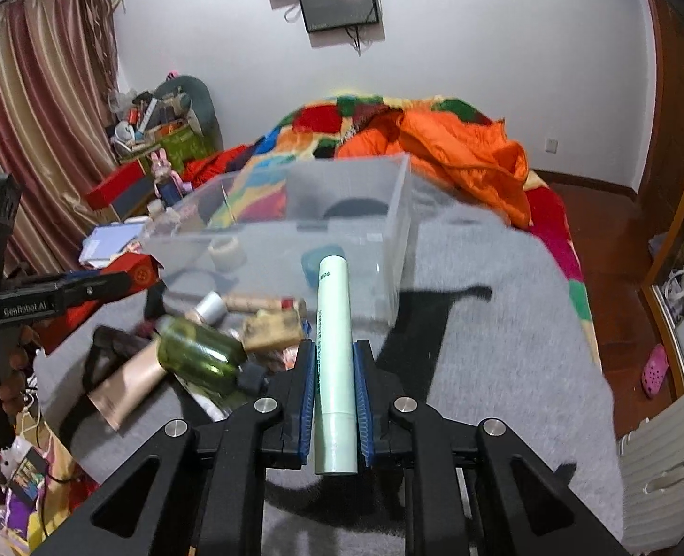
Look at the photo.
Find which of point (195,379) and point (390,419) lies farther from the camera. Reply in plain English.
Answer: Between point (195,379) and point (390,419), the object deeper in the scene is point (195,379).
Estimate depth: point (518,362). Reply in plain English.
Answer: Point (518,362) is at a depth of 17 cm.
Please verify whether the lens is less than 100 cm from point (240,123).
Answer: No.
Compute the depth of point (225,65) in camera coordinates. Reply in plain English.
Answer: The distance between the lens and point (225,65) is 137 cm.
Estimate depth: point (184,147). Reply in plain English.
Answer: In camera coordinates, point (184,147) has a depth of 148 cm.
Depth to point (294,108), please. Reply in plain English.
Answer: In this image, the depth of point (294,108) is roughly 158 cm.
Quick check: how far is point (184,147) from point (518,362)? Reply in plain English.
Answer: Measured in 3D, the distance from point (184,147) to point (518,362) is 192 cm.
